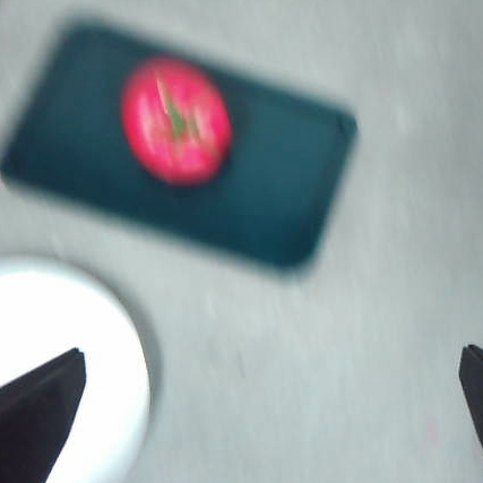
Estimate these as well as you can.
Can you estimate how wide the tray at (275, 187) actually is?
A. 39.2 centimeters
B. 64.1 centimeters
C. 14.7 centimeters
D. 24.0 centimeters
C. 14.7 centimeters
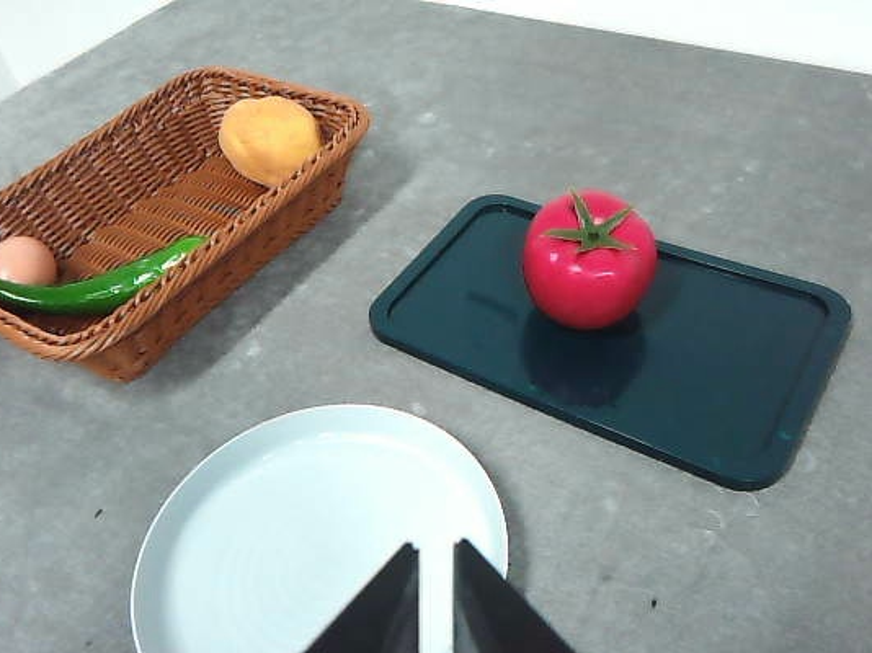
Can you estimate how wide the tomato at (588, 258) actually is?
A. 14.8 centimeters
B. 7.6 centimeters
B. 7.6 centimeters
